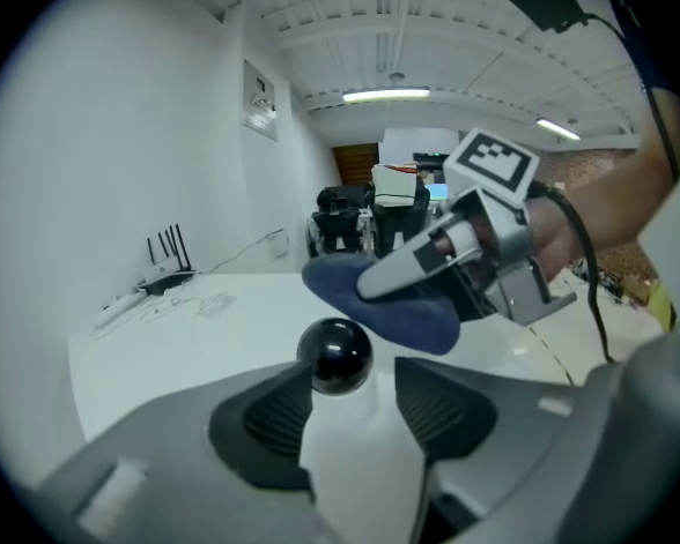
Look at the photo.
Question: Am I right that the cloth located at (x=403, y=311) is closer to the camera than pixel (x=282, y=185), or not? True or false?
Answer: true

